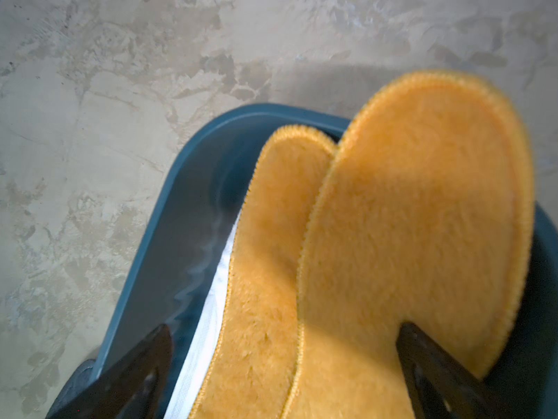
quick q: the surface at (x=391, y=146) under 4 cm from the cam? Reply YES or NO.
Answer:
NO
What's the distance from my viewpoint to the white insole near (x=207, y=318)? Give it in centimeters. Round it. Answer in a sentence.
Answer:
The white insole near (x=207, y=318) is at a depth of 16 cm.
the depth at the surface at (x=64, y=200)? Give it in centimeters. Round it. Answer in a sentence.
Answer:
The surface at (x=64, y=200) sits 25 cm from the camera.
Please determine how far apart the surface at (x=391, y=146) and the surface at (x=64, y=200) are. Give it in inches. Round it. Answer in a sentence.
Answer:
The straight-line distance between the surface at (x=391, y=146) and the surface at (x=64, y=200) is 12 in.
